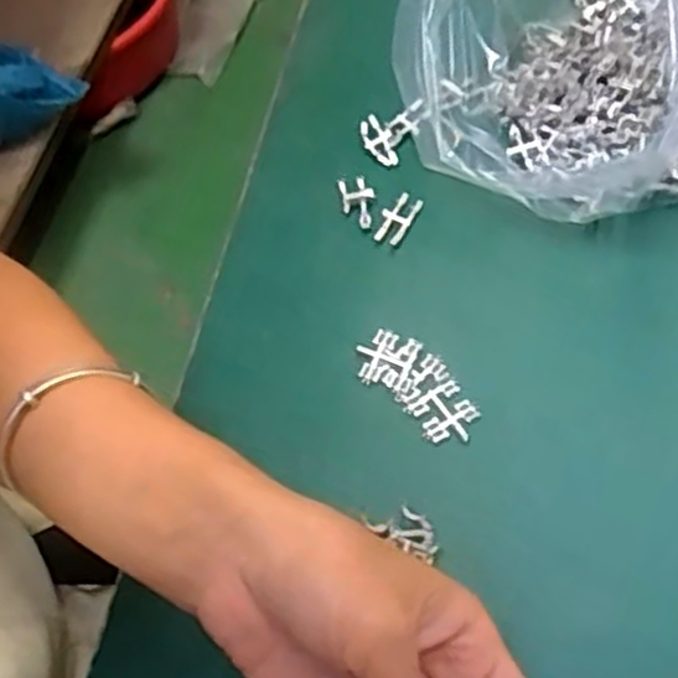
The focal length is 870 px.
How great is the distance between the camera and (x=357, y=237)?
0.44 m

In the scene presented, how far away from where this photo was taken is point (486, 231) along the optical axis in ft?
1.44

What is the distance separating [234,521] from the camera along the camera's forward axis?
0.907 ft

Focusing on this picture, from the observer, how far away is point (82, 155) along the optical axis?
1.46 meters

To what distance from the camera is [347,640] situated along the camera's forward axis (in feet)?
0.82

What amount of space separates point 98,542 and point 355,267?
190 millimetres

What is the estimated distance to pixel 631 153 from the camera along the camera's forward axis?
16.75 inches

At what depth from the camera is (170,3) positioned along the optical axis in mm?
1648

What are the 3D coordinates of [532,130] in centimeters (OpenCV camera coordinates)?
(10.1, -10.9, 45.3)

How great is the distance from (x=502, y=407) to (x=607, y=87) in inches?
7.36

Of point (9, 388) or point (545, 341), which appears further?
point (545, 341)

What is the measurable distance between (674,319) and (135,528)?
0.26m

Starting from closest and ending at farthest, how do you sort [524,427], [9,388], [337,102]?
[9,388] < [524,427] < [337,102]

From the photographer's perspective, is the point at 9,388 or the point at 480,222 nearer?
the point at 9,388

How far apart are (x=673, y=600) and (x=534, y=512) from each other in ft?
0.20

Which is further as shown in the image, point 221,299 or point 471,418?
point 221,299

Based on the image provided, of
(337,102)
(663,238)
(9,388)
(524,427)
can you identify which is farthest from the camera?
(337,102)

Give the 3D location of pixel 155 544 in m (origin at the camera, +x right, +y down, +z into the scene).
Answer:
(-0.060, 0.068, 0.290)

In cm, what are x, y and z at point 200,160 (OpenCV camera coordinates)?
(-23.3, -30.2, 148.6)

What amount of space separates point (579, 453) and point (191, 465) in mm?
172

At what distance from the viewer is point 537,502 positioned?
361 millimetres

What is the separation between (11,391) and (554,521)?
221mm

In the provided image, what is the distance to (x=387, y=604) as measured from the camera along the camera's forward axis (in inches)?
9.97
